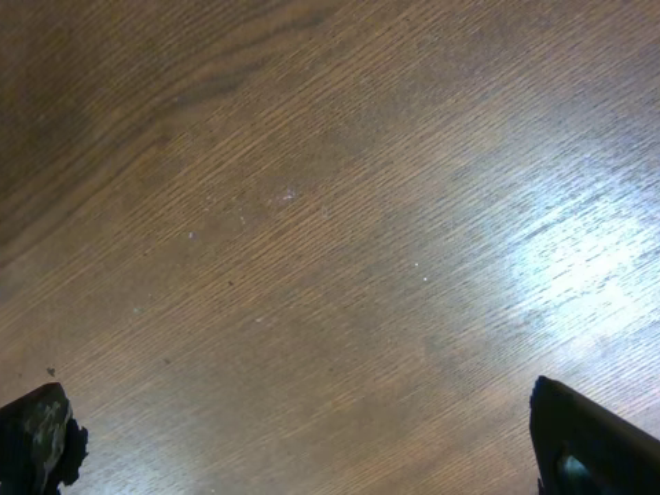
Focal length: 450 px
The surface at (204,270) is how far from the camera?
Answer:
9.5 inches
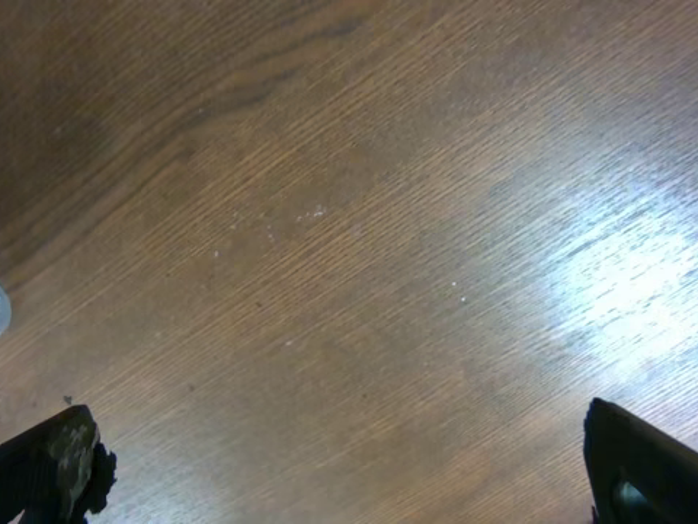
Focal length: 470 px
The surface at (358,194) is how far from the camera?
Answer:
9.2 inches
